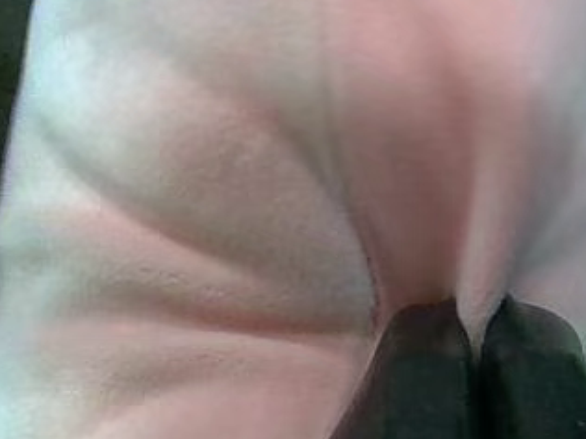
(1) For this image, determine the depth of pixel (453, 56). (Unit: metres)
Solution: 0.088 metres
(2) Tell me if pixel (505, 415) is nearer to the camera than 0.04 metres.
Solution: no
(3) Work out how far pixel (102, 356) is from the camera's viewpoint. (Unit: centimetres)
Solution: 11.3 centimetres
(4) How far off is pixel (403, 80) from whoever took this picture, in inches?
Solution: 3.5 inches
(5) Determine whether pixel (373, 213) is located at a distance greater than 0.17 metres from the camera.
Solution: no
